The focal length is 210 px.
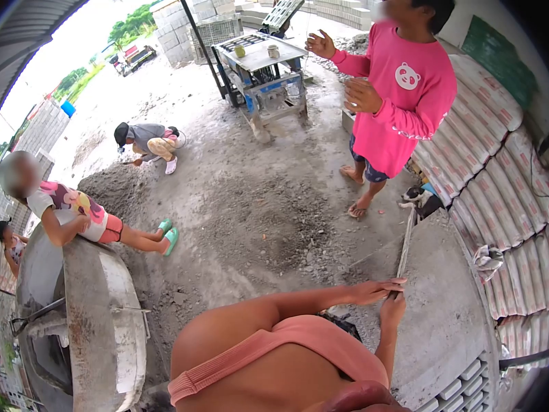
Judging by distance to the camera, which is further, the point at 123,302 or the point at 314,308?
the point at 123,302

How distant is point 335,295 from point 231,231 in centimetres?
117.8

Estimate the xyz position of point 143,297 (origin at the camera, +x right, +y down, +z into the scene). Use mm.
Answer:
(-1030, 717, 1321)

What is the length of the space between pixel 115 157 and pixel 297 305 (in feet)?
11.203

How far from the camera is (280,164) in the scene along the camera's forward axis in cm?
180.1

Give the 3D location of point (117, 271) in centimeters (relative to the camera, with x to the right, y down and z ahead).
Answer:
(-88.4, 36.2, 90.8)

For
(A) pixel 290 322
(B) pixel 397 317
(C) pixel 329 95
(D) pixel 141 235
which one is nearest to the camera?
(A) pixel 290 322

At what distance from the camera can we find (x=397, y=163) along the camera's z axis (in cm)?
81.3

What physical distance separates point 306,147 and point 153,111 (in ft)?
8.719

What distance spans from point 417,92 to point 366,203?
1072 mm

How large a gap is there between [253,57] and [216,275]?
1.641 meters

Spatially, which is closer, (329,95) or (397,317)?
(397,317)

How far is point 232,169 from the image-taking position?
186.7cm

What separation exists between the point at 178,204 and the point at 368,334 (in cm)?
178.8

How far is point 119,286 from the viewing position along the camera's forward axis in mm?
824

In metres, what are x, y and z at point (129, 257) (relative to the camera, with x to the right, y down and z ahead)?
(-1.209, 0.416, 1.420)

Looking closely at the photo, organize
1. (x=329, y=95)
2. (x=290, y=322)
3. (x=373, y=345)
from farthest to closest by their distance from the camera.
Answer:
(x=329, y=95) → (x=373, y=345) → (x=290, y=322)

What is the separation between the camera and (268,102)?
1690 millimetres

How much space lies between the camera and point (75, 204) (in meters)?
0.713

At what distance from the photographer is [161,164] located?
2091mm

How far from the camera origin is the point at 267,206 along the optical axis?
156.0 cm

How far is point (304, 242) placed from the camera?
1447mm
